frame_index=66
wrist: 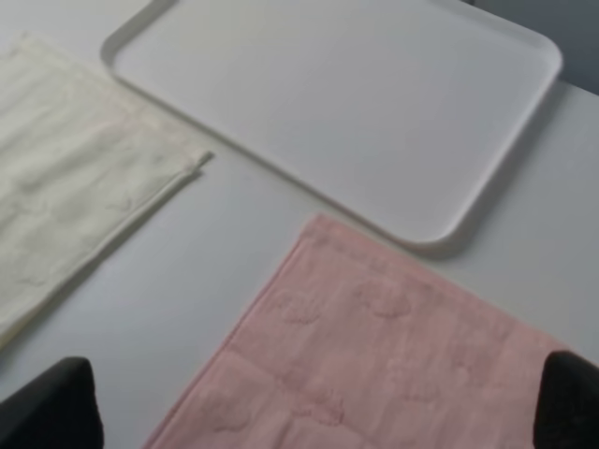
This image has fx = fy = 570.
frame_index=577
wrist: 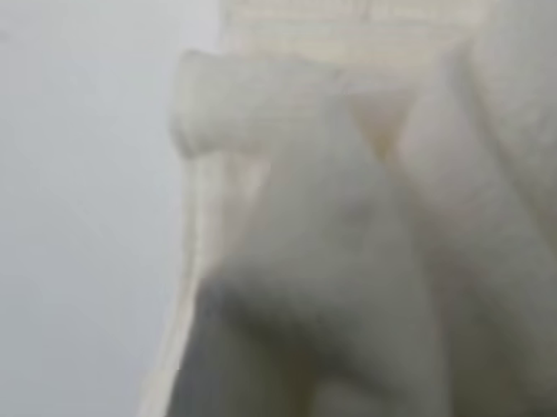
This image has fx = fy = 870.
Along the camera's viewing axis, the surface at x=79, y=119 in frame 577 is 0.232 m out.
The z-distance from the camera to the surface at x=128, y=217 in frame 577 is 0.223 m.
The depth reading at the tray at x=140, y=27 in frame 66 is 0.577 m.
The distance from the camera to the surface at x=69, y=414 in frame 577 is 0.253 m.
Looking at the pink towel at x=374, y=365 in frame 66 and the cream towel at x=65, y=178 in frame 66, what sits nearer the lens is the pink towel.
